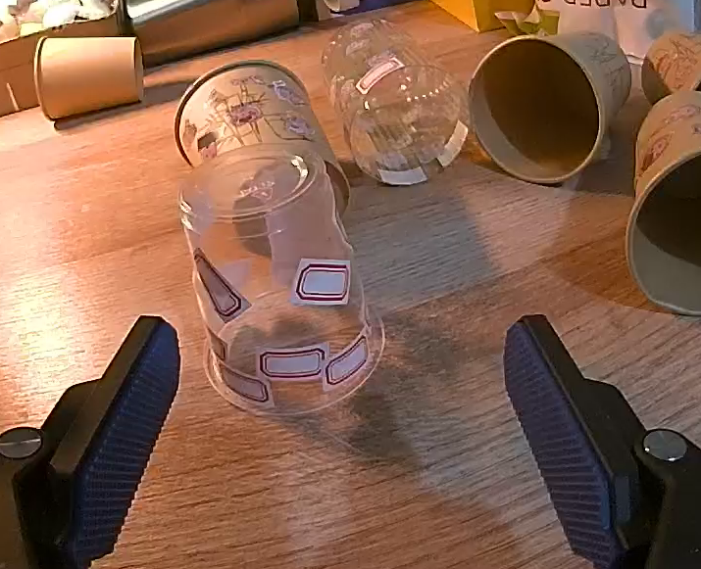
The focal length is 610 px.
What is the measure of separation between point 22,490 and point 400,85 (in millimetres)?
246

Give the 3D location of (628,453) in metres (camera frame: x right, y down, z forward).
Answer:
(0.041, 0.027, 0.081)

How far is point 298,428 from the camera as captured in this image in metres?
0.201

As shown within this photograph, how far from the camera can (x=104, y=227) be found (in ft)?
1.023

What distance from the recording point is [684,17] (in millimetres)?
344

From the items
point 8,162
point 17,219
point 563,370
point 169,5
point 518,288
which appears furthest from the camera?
point 169,5

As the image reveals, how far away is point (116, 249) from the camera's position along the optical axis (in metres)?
0.294

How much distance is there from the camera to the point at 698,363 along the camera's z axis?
0.190m

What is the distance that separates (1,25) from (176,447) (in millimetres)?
437

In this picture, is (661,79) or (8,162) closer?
(661,79)

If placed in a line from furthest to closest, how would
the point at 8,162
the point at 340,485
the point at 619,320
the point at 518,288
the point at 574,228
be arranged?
1. the point at 8,162
2. the point at 574,228
3. the point at 518,288
4. the point at 619,320
5. the point at 340,485

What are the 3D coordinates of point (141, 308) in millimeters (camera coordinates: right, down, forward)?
(-92, 13, 257)

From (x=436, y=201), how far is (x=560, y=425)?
0.210m

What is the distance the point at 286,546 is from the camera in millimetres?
168

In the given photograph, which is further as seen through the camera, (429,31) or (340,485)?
(429,31)

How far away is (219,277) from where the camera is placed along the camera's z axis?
18.2 cm

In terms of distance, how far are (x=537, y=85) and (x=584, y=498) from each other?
264mm

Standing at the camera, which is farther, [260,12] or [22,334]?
[260,12]

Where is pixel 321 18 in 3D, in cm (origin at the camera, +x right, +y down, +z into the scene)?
(-2.9, -25.7, 54.5)

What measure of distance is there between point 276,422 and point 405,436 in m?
0.044

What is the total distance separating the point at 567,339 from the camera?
8.38 inches

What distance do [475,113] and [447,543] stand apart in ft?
0.698

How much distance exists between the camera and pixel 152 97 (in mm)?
452
